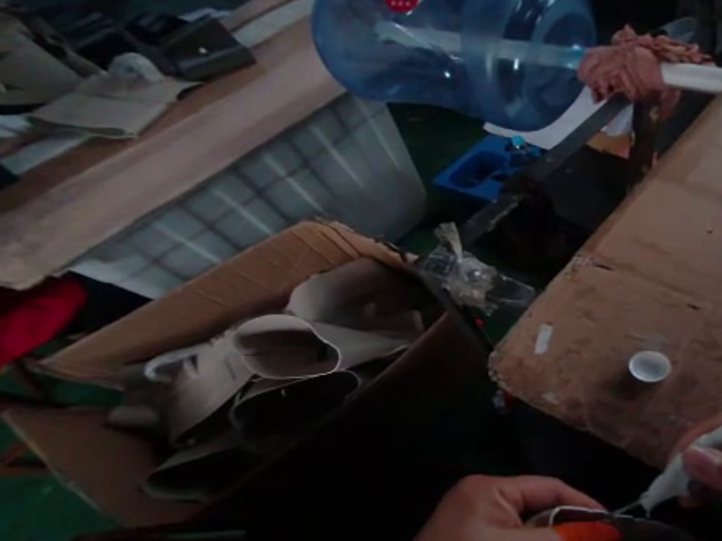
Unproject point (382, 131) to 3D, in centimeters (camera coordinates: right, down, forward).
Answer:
(5.7, -40.9, 117.0)

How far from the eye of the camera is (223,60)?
1.185 metres

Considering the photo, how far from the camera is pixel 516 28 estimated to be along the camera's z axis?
0.594 meters

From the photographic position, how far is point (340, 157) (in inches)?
45.12

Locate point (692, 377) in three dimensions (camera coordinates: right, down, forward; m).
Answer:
(0.244, 0.106, 0.318)

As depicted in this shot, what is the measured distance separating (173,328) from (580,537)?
101.6cm

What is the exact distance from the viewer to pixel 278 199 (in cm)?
112.4

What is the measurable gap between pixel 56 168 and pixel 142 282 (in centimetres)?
31.9

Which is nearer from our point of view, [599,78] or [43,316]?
[599,78]

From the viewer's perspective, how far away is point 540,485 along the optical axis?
0.840 feet

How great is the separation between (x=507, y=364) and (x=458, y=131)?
4.839 feet

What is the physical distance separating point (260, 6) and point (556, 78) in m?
0.899

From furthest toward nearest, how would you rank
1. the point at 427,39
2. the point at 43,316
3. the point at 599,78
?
1. the point at 43,316
2. the point at 427,39
3. the point at 599,78

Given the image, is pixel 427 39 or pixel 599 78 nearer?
pixel 599 78

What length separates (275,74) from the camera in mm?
1087

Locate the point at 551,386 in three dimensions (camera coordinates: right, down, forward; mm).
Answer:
(148, 122, 368)

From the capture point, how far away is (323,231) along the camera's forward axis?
3.516 feet

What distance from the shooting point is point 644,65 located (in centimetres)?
55.3

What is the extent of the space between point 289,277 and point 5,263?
1.413 ft

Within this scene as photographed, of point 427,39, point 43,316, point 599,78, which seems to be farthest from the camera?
point 43,316

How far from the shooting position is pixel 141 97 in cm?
117.3

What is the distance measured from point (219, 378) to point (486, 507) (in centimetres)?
82.4
